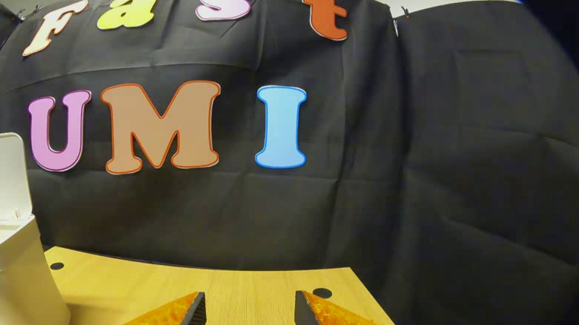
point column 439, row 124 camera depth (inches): 29
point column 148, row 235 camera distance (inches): 26
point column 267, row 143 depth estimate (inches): 28
